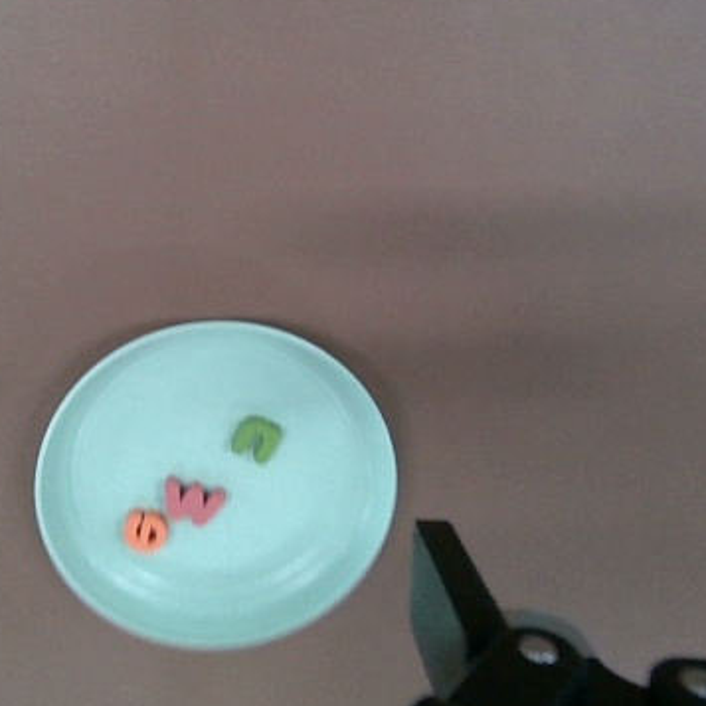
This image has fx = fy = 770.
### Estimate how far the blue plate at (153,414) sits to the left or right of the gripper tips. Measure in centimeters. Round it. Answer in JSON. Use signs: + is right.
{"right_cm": -4}

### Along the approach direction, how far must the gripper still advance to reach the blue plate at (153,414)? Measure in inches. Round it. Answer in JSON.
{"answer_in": 10}

